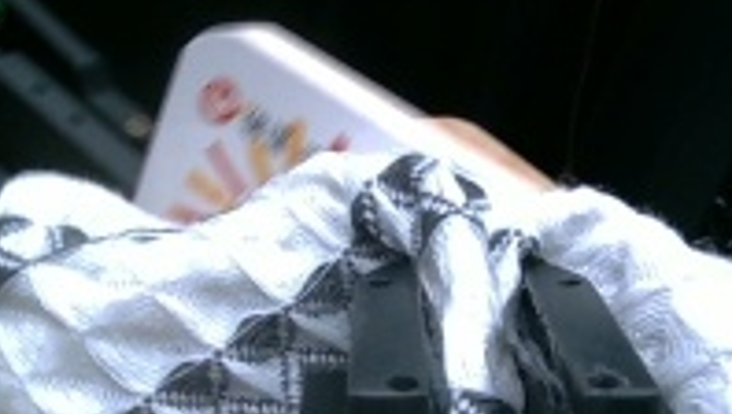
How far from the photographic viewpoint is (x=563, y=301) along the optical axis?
8.8cm

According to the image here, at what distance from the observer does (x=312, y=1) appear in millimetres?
1453

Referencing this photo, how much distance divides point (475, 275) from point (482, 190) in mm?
13

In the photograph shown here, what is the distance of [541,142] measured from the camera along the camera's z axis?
178.0cm

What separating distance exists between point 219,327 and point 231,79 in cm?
5.4

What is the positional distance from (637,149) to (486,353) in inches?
69.23

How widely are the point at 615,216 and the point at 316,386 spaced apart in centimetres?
4.4

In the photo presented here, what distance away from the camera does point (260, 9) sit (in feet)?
4.657

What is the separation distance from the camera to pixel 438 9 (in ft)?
5.119

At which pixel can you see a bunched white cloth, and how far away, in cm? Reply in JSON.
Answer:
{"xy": [231, 327], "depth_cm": 9.8}

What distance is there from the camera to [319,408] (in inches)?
3.28

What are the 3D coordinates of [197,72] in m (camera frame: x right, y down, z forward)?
(-0.028, -0.023, 0.141)

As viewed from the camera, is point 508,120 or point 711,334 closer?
point 711,334

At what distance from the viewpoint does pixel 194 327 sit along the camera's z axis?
9.8cm

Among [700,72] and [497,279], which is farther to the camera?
[700,72]

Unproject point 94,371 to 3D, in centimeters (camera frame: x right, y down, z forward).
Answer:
(-3.2, 2.0, 9.6)

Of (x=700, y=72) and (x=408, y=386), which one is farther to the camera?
(x=700, y=72)

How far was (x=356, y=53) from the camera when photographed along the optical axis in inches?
60.56
